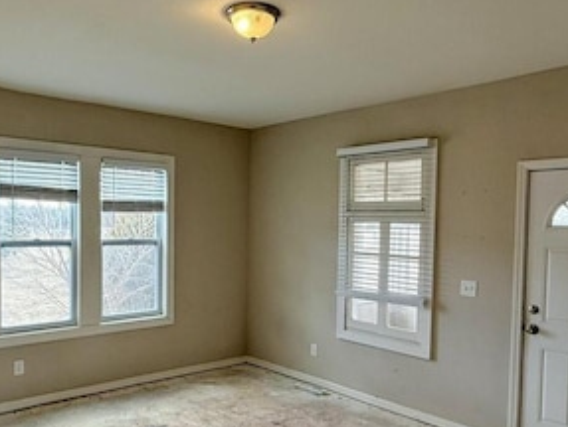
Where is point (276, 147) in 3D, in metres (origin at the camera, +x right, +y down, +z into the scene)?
(-0.10, -0.69, 5.58)

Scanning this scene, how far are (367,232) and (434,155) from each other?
35.9 inches

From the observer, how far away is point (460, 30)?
298 cm

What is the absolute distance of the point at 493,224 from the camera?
3.87m

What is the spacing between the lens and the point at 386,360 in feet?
14.7

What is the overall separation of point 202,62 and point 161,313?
2.69 metres

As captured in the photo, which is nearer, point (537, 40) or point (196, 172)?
point (537, 40)

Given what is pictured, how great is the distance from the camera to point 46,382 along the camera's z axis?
4298 mm

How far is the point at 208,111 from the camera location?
503 cm

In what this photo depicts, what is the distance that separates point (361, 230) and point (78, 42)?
110 inches

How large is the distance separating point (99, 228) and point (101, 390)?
59.5 inches

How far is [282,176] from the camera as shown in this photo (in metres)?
5.49

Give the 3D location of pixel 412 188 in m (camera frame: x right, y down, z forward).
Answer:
(1.07, -0.19, 4.37)

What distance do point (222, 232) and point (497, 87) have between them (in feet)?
10.0

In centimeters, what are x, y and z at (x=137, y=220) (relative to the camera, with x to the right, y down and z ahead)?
(-146, 8, 500)

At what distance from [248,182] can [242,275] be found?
1.07m

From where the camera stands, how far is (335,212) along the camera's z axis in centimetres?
497

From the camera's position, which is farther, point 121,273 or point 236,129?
point 236,129

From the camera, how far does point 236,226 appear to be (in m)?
5.78

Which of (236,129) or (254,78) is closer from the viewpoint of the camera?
(254,78)

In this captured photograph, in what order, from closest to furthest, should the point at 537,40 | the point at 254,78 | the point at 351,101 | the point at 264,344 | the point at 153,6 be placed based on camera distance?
the point at 153,6, the point at 537,40, the point at 254,78, the point at 351,101, the point at 264,344

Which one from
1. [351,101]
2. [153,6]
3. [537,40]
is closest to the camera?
[153,6]

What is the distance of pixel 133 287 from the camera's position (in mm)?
4973
